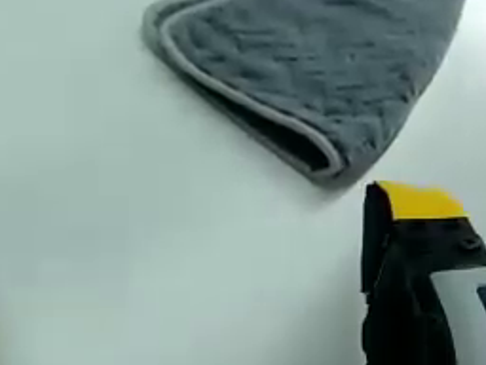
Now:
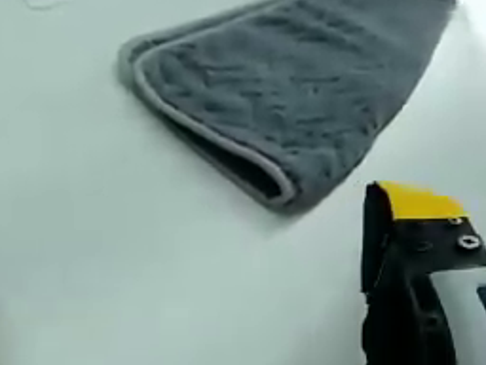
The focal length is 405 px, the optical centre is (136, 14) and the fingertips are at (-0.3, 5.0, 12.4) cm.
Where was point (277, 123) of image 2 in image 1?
[317, 90]
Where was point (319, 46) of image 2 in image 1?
[348, 10]
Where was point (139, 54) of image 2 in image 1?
[165, 17]
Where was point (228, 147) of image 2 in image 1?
[269, 115]
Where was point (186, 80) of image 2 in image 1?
[218, 45]
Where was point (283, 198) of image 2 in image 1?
[331, 170]
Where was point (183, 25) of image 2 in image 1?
out of view
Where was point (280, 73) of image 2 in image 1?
[313, 37]
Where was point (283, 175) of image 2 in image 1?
[330, 146]
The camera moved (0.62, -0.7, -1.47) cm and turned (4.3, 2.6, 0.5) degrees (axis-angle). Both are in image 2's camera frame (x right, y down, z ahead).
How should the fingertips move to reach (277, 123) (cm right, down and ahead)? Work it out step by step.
Same point in image 1: (317, 90)
Lens distortion: too large to triangulate
Depth by eye ≈ 21.4 cm
Right of the camera ≈ 8.0 cm
Down from the camera ≈ 6.2 cm
From the fingertips = (right, down, depth) - fingertips = (8.0, 6.2, 21.4) - (-0.3, 5.0, 12.4) = (8.3, 1.2, 9.0) cm
Is that point where the fingertips would close? no
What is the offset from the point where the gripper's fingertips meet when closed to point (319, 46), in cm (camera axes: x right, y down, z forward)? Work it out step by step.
Same point in image 1: (348, 10)
Lens distortion: too large to triangulate
Depth by eye ≈ 30.2 cm
Right of the camera ≈ 14.8 cm
Down from the camera ≈ 2.6 cm
From the fingertips = (right, down, depth) - fingertips = (14.8, 2.6, 30.2) - (-0.3, 5.0, 12.4) = (15.1, -2.4, 17.8) cm
Is that point where the fingertips would close? no
